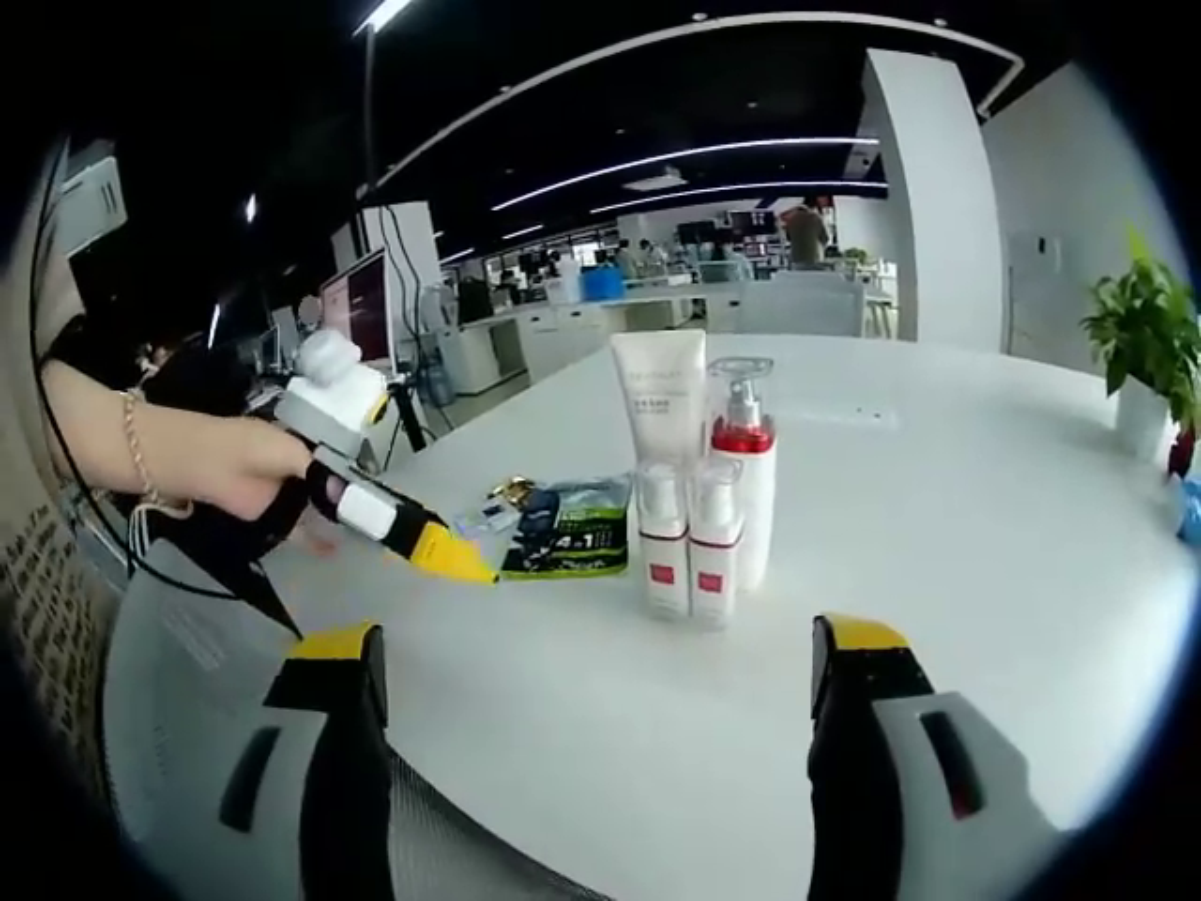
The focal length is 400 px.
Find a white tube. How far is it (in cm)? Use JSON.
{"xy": [661, 365], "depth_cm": 23.2}
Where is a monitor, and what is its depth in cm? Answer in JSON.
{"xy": [357, 308], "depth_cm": 63.1}
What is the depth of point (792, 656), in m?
0.204
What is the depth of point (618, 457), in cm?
50.2
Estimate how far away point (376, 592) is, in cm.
32.7
